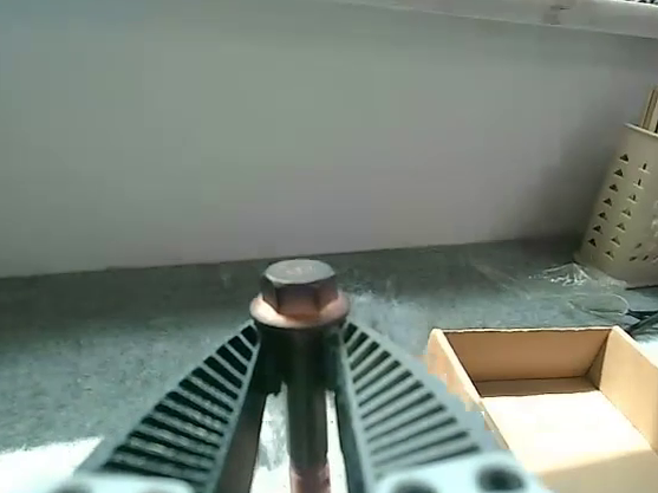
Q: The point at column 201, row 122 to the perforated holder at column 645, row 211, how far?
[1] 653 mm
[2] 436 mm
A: 2
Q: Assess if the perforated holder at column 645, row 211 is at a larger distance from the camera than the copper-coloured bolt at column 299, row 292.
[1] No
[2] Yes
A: 2
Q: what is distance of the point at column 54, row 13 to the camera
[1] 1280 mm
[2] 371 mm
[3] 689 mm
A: 2
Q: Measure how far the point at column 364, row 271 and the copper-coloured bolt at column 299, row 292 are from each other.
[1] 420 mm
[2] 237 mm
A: 1
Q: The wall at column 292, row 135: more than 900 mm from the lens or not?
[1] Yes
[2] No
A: 2
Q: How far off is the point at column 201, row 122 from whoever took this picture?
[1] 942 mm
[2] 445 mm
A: 2
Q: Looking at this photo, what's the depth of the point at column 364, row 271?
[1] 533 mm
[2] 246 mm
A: 1
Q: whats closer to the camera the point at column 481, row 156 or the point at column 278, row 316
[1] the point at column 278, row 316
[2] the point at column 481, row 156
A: 1
